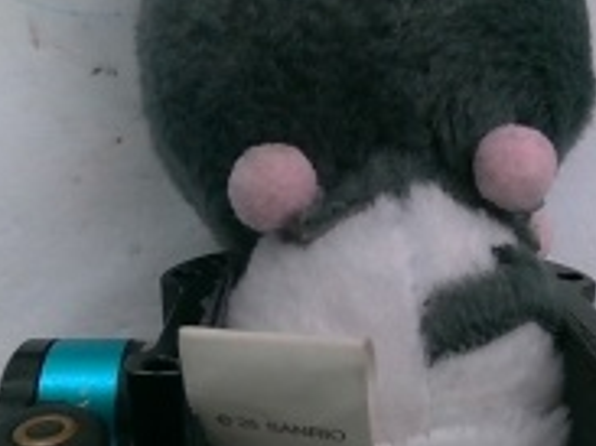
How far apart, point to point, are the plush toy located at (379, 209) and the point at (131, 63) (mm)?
Approx. 87 mm
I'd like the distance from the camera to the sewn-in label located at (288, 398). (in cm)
Approx. 6.4 cm
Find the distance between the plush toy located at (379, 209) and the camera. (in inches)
Approx. 2.7 in
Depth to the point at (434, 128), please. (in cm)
Approx. 7.1 cm
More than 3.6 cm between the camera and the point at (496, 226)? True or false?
True
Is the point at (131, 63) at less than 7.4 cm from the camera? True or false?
False
